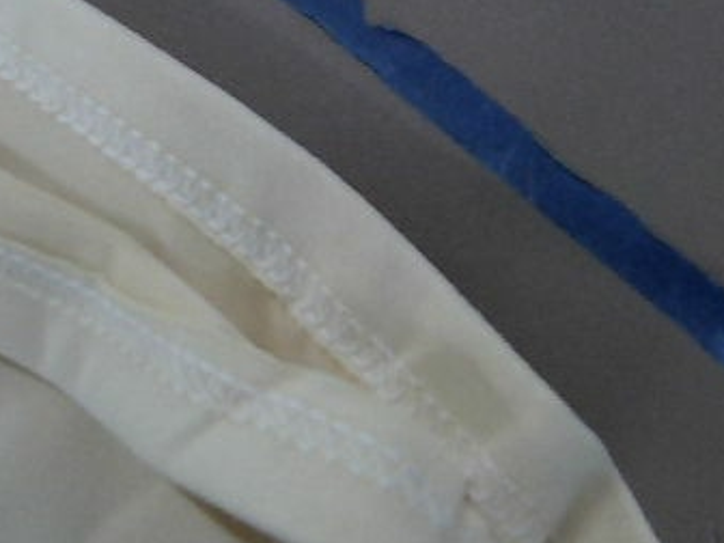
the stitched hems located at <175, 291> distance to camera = 6.6 inches
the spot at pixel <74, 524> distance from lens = 6.9 inches
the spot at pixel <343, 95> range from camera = 6.9 inches
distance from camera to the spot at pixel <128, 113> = 6.8 inches
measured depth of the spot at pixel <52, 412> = 6.9 inches
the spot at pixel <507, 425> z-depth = 6.2 inches
